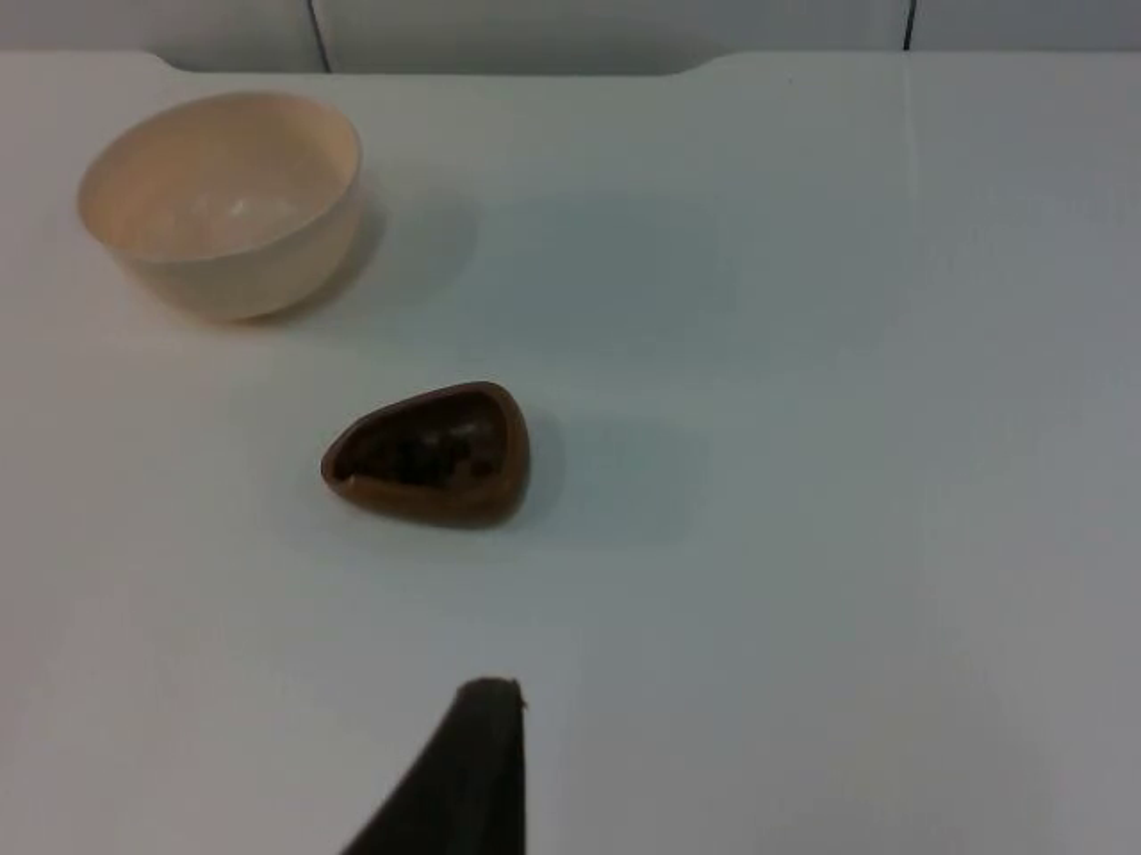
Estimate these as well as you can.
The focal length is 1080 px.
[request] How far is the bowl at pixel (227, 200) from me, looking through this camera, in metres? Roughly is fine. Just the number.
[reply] 0.63
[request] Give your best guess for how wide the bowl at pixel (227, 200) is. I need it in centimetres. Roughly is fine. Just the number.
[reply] 14
